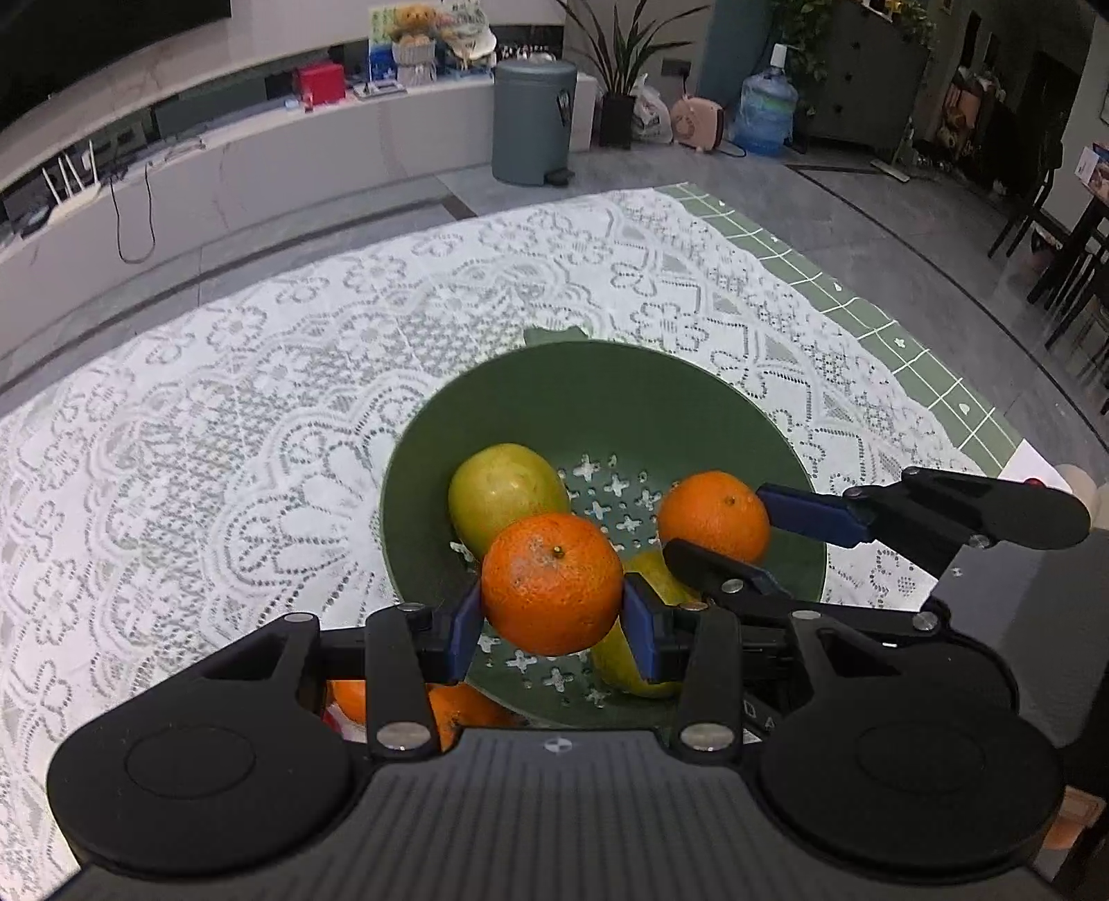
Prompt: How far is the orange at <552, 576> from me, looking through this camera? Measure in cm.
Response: Maybe 12.7 cm.

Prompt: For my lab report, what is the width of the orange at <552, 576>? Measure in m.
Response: I'd say 0.037 m.

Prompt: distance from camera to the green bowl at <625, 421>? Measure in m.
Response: The depth is 0.293 m.

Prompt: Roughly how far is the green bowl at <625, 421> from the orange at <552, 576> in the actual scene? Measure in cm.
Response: They're about 17.9 cm apart.

